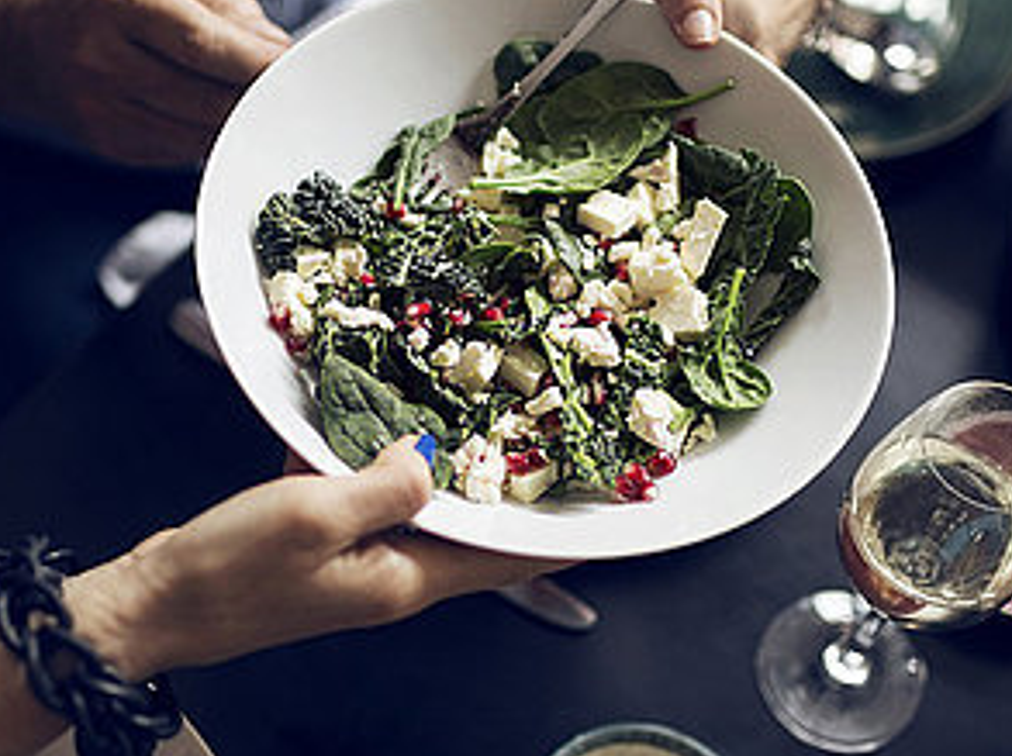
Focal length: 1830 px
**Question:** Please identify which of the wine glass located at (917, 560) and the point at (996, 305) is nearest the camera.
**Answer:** the wine glass located at (917, 560)

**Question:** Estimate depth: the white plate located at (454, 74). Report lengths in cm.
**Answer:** 74.4cm

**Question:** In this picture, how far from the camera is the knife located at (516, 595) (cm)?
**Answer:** 77.0cm

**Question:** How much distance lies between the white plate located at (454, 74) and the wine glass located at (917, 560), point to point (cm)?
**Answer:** 26.7cm

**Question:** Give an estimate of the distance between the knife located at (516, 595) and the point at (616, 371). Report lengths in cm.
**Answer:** 12.7cm

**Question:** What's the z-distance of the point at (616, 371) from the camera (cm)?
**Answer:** 69.1cm

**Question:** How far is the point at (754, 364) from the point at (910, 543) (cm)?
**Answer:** 9.3cm

